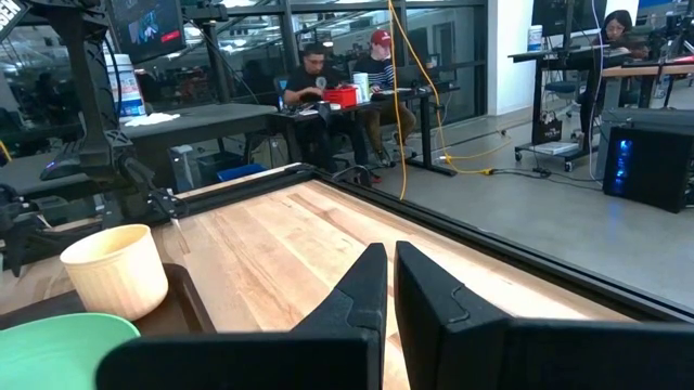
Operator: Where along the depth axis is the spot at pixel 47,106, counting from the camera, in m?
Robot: 3.082 metres
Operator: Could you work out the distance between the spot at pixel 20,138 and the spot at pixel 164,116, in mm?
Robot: 2974 millimetres
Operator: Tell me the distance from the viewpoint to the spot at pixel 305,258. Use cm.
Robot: 49.6 centimetres
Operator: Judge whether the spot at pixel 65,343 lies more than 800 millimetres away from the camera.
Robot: no
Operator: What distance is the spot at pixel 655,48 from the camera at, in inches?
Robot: 96.8 inches
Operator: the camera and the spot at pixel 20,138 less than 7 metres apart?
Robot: yes
